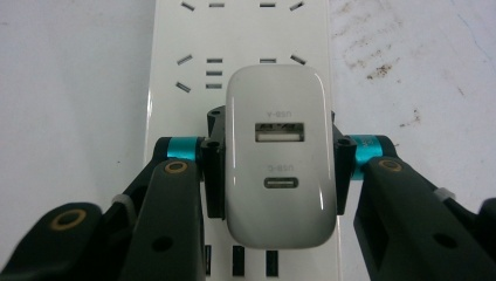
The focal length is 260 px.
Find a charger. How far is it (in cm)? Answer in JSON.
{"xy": [280, 158], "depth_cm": 8.0}
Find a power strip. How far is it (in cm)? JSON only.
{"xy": [218, 36], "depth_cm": 12.2}
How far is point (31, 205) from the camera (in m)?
0.139
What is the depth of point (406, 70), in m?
0.148
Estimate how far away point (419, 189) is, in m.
0.066
